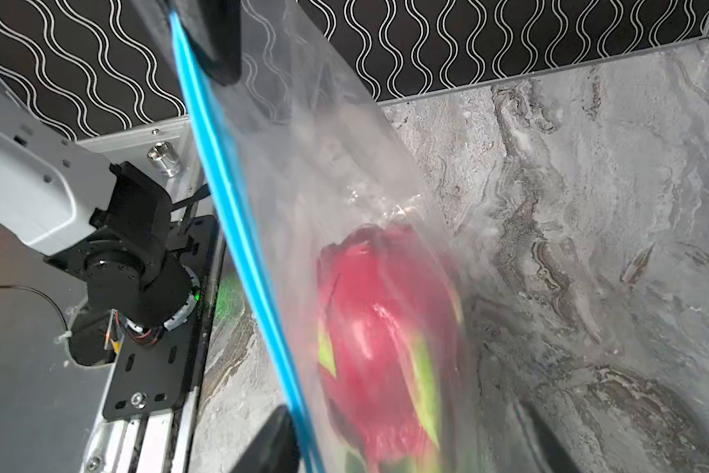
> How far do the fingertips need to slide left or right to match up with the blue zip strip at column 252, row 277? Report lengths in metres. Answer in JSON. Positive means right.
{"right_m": -0.031}
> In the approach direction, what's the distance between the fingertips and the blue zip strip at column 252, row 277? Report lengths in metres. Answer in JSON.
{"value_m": 0.007}
